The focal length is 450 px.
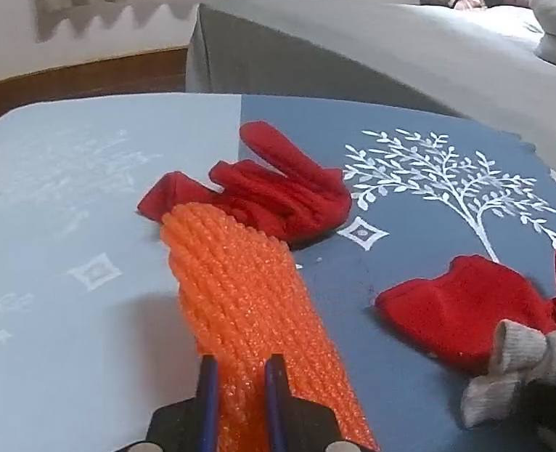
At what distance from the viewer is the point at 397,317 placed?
21.4 cm

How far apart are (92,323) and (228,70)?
1.392m

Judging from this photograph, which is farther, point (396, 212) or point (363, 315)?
point (396, 212)

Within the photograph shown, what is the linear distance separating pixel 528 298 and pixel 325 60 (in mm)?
922

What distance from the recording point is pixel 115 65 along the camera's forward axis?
191.2cm

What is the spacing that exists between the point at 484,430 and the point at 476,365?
1.33 inches

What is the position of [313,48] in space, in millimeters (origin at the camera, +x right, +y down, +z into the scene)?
(95, -445, 1056)

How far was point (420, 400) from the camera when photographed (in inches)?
7.25

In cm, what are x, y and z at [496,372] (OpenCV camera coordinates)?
(9.6, 6.1, 17.0)

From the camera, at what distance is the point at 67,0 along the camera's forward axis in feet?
5.218

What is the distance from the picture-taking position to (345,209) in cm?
27.0

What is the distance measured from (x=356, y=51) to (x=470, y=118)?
14.50 inches

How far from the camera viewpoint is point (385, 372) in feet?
0.645

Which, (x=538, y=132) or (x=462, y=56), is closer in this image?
(x=538, y=132)

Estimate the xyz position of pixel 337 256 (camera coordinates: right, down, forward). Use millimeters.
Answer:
(35, 18, 264)

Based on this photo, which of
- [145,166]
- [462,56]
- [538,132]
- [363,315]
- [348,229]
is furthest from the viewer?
[462,56]

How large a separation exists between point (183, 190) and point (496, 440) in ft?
0.708

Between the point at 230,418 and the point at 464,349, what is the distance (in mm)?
133

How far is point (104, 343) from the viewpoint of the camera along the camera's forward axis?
0.641 ft

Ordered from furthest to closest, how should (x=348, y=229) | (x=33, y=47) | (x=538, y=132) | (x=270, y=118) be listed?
(x=33, y=47), (x=538, y=132), (x=270, y=118), (x=348, y=229)

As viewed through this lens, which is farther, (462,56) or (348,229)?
(462,56)

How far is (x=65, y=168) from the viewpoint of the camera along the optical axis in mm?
325

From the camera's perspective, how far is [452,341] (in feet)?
0.661
